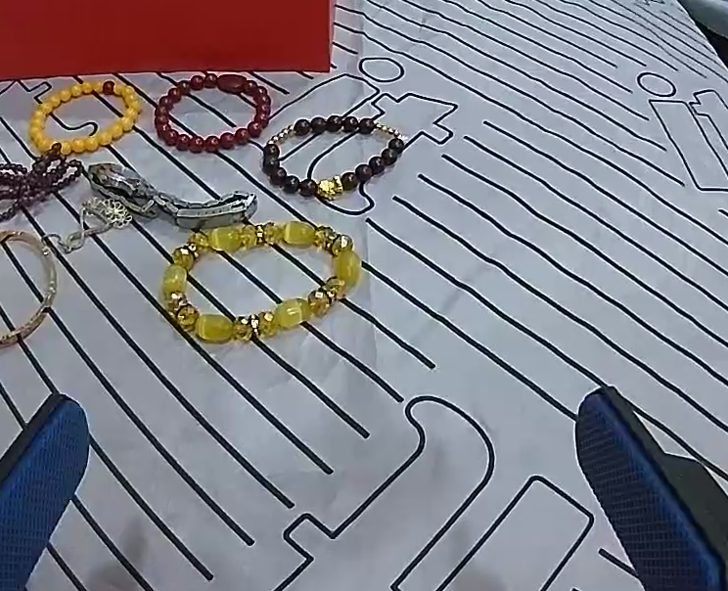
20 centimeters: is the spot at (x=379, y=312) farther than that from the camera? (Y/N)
Y
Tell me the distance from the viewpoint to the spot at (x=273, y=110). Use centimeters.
~30.8 centimeters
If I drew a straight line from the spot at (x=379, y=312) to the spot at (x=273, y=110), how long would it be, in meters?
~0.134 meters
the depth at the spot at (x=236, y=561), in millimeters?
~183 millimeters
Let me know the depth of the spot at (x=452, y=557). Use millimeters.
~187 millimeters
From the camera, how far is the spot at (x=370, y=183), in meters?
~0.282 meters
